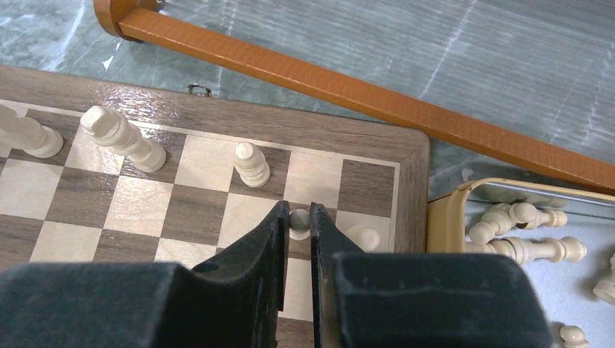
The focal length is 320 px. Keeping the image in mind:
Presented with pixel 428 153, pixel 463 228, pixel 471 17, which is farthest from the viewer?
pixel 471 17

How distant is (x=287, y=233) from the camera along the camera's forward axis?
0.14 m

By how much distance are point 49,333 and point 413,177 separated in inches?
6.92

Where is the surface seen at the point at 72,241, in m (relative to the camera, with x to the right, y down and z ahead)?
(-0.126, 0.036, 0.163)

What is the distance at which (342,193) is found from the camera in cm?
17.9

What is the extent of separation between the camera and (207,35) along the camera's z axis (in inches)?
7.88

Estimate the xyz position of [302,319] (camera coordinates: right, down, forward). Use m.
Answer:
(-0.006, 0.075, 0.161)

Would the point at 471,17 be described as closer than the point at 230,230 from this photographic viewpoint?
No

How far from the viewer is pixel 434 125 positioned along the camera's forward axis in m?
0.19

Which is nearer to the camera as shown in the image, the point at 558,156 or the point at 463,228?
the point at 463,228

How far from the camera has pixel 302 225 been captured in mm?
146

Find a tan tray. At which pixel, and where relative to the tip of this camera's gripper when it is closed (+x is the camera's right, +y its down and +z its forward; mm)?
(444, 210), offset (75, 1, 16)

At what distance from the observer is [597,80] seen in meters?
0.24

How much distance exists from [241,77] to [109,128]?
0.11 meters

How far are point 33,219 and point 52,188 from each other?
0.02m

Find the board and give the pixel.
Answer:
(138, 210)

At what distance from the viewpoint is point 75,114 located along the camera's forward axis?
0.593 feet

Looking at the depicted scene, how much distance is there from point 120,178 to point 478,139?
211 mm

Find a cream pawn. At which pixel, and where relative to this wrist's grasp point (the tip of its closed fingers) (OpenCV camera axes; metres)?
[299, 220], offset (-0.001, 0.004, -0.003)

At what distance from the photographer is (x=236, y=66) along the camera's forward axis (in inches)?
7.76
